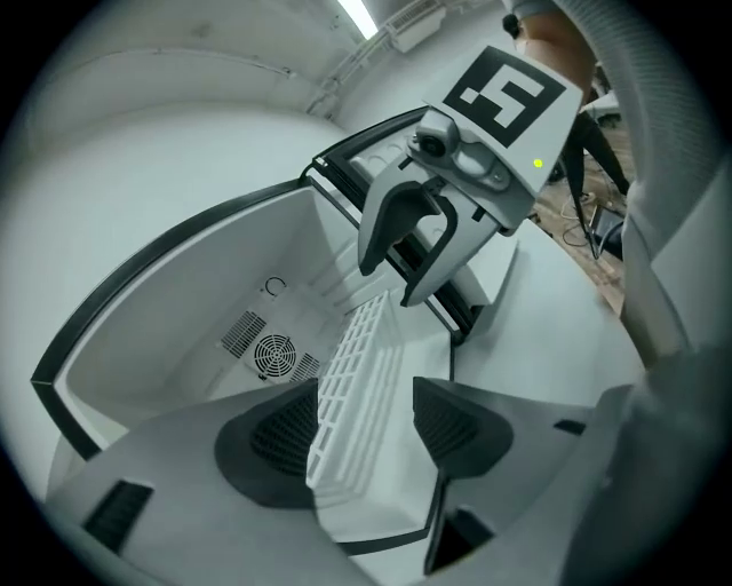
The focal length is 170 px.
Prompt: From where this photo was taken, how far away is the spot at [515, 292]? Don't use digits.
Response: thirty-six centimetres

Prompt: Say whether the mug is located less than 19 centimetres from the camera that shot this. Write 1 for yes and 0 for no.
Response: not in frame

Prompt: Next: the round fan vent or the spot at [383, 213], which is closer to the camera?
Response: the spot at [383, 213]

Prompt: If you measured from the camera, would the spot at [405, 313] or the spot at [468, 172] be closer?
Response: the spot at [468, 172]

